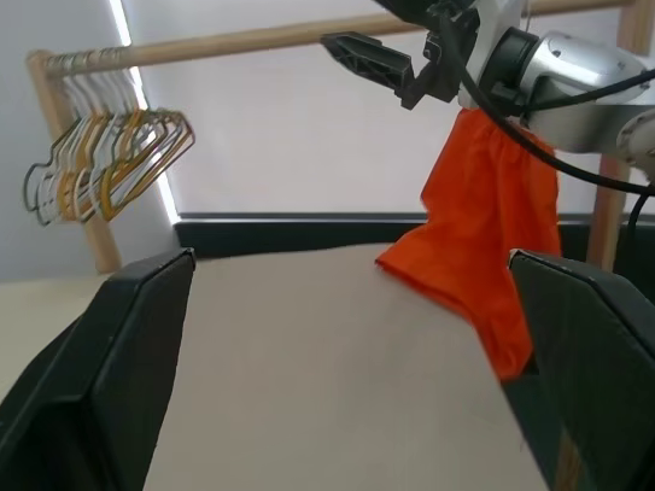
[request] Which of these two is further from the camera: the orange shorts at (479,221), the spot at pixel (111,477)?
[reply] the orange shorts at (479,221)
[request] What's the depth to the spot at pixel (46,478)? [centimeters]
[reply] 5.9 centimeters
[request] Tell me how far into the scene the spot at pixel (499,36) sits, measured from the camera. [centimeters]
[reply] 31.0 centimeters
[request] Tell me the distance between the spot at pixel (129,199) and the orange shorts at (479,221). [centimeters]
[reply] 49.3 centimeters
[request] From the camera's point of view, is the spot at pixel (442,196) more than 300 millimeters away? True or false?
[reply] true
